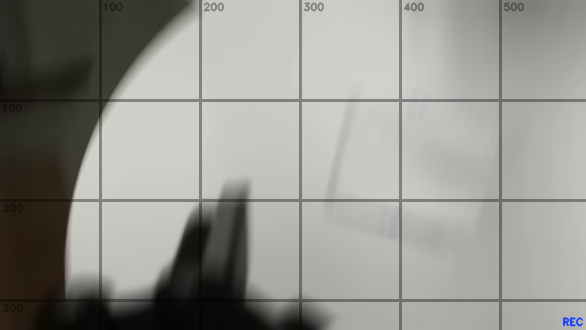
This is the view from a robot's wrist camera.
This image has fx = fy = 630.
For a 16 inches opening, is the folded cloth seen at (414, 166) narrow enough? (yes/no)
yes
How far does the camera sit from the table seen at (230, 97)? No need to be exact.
about 30 inches
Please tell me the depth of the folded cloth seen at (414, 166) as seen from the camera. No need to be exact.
about 29 inches
